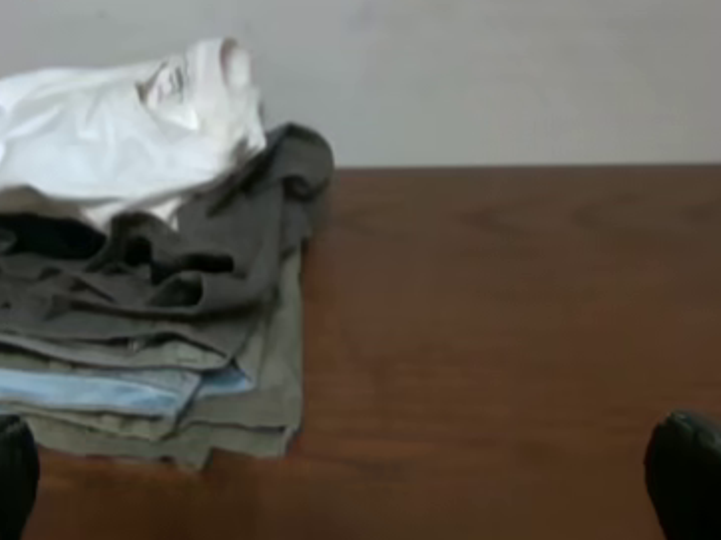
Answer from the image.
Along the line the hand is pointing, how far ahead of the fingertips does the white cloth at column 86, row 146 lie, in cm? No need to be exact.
28 centimeters.
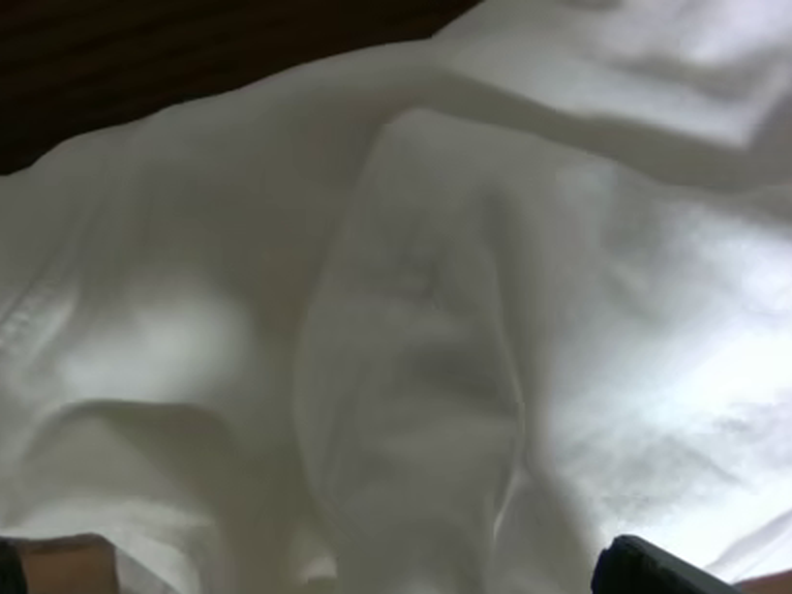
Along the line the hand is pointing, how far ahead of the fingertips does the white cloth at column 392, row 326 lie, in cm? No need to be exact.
5 centimeters.
